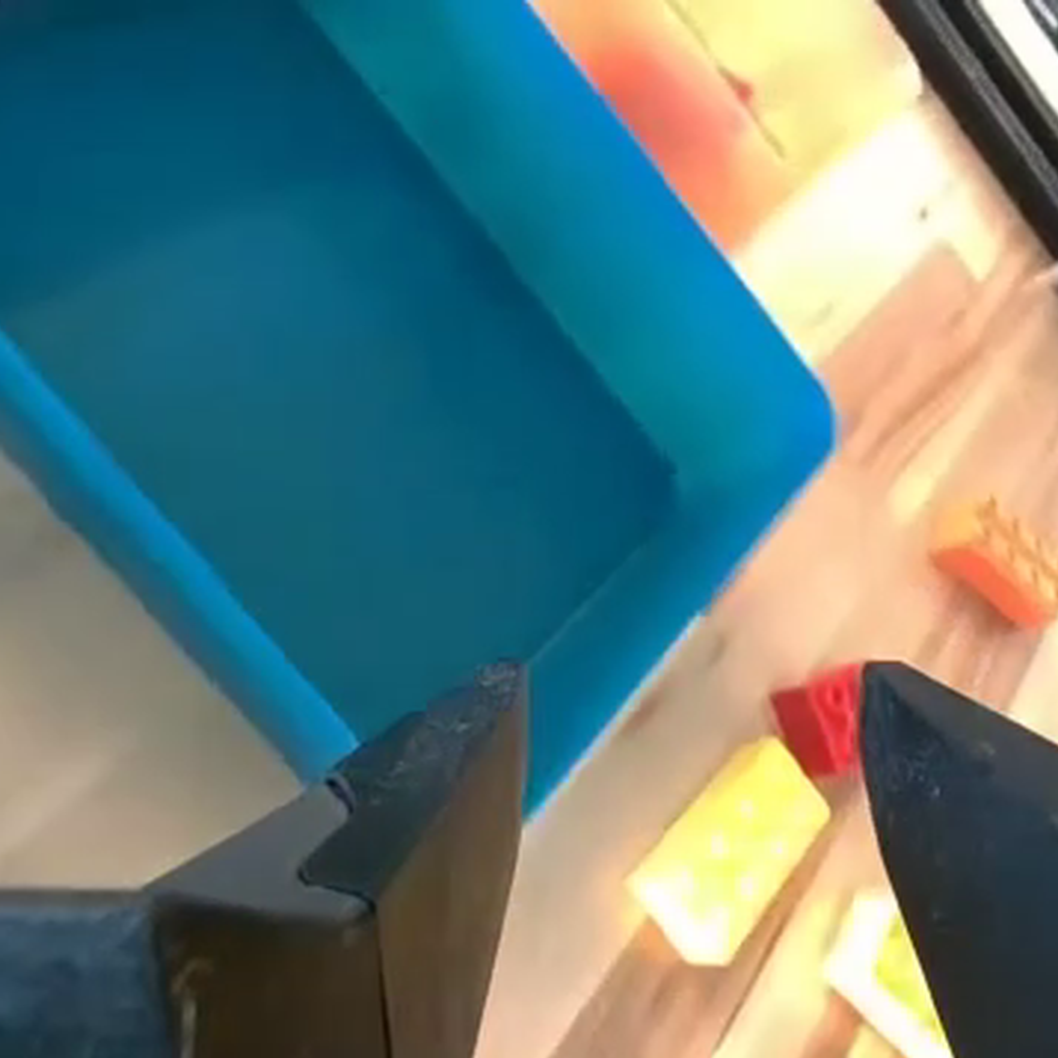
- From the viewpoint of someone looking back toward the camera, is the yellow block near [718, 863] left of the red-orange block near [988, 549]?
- no
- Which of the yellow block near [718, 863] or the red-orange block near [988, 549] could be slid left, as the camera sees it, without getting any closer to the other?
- the yellow block
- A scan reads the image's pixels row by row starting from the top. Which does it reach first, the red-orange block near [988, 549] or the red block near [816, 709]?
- the red-orange block
